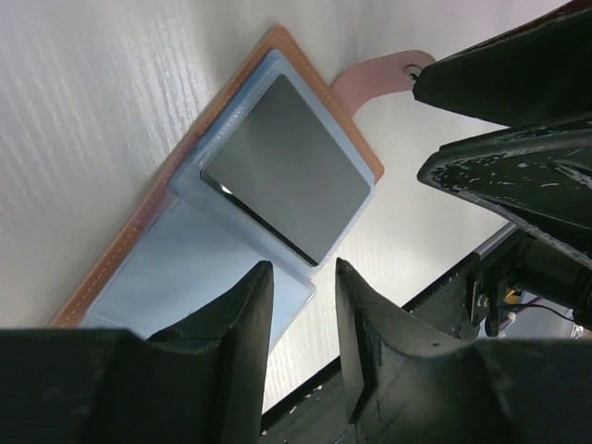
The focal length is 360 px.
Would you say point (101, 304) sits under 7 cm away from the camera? no
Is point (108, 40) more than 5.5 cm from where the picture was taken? yes
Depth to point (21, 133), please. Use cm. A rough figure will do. About 11 cm.
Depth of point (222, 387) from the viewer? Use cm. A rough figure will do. It's 5 cm away.
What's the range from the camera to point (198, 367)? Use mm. About 48 mm.
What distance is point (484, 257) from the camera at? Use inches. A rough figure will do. Its depth is about 14 in.
